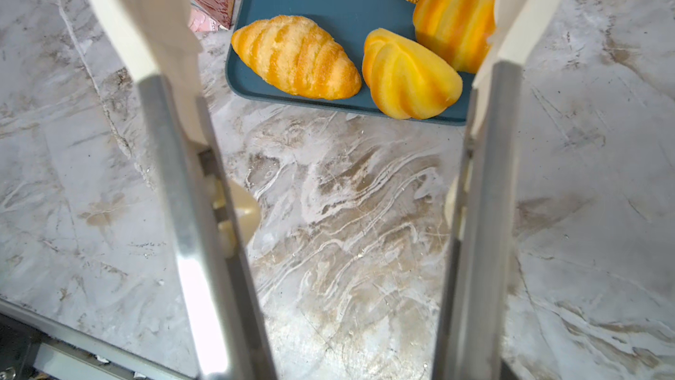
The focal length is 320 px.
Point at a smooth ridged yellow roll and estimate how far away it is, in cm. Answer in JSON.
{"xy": [415, 84], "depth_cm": 22.9}
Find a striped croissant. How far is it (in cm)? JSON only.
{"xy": [284, 46], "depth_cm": 27.8}
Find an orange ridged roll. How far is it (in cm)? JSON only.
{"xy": [453, 15], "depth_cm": 24.6}
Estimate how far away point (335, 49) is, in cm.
28.7
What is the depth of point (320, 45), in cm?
28.6
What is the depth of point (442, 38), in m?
0.255
